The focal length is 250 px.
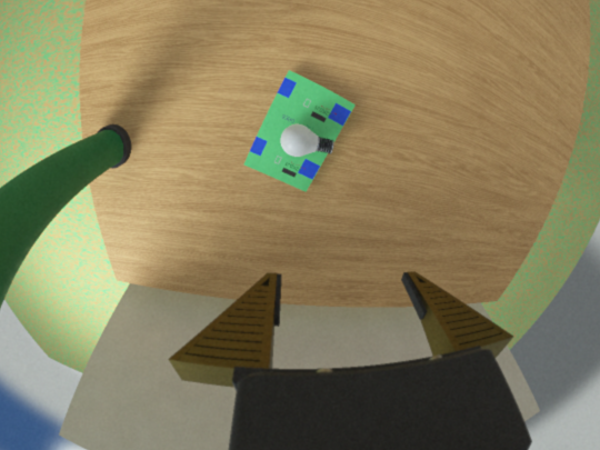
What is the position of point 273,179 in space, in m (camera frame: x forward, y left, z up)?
(0.470, 0.049, 0.085)

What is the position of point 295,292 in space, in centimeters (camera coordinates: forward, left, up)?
(62.6, 1.2, -17.1)

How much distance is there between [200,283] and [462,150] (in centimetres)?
68.9

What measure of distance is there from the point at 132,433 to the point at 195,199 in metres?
0.53

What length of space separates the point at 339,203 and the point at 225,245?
0.26m

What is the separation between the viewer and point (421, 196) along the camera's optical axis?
505 millimetres

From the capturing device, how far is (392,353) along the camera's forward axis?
2.062 ft

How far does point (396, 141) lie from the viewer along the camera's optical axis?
1.452 feet

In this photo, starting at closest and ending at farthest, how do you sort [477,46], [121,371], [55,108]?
[477,46] → [121,371] → [55,108]

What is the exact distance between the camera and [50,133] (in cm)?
107.6

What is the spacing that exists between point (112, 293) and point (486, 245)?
2.64m

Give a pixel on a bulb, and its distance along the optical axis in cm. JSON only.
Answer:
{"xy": [303, 141], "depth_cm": 37.0}

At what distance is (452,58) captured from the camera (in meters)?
0.35

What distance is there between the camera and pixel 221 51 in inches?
13.49

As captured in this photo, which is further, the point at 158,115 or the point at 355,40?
the point at 158,115

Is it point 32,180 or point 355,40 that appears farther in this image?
point 355,40

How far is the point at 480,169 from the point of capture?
47.6cm

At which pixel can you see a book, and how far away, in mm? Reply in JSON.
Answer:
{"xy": [297, 109], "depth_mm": 391}

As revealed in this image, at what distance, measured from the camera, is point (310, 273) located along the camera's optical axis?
1.954 feet
